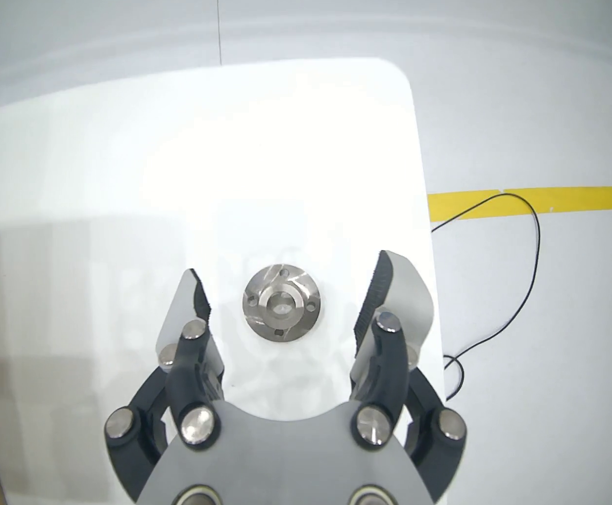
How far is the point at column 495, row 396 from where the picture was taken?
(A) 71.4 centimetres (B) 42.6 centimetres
A
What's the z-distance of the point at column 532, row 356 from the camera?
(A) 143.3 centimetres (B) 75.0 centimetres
B
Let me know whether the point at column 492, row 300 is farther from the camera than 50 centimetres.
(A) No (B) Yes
B
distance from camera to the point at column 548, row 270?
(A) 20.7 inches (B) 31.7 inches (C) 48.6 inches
B
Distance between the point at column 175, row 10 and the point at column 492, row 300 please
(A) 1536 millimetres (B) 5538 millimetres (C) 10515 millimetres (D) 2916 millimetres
A
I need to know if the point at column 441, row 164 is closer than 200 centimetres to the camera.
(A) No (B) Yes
B
